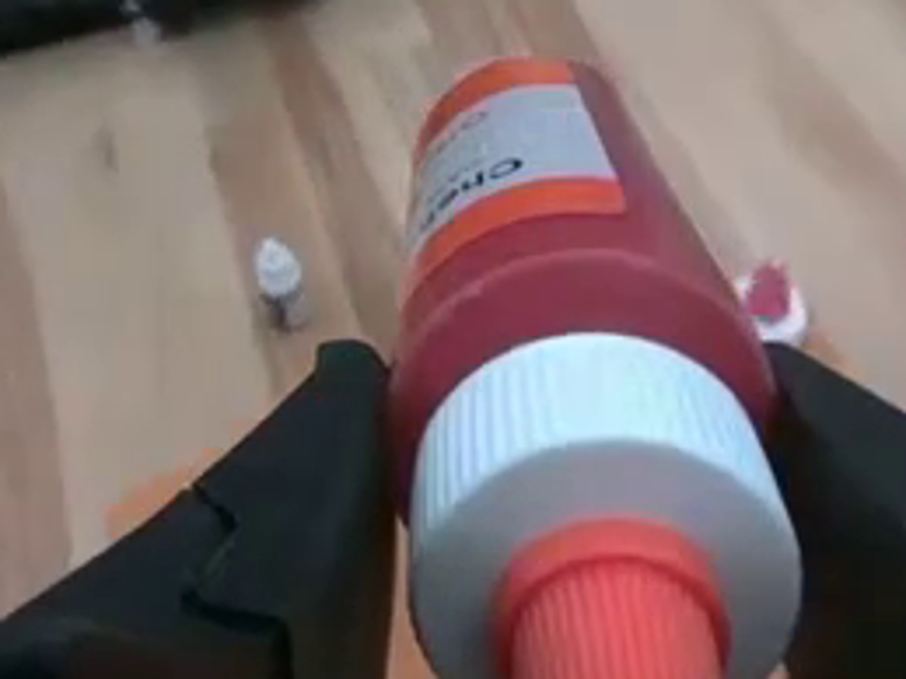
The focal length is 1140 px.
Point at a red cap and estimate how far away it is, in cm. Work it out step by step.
Position in the image: (606, 600)
Endpoints: (503, 672), (720, 662)
Span in the image = √((720 − 503)² + (672 − 662)²) = 217 px
Real span ≈ 1.4 cm
Distance = focal length × real span ÷ span in the image = 1140 × 1.4 ÷ 217 = 7.4 cm
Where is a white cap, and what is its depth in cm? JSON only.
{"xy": [589, 428], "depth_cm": 7.6}
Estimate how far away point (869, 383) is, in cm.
45.9
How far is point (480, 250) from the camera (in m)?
0.096
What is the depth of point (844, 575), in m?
0.080
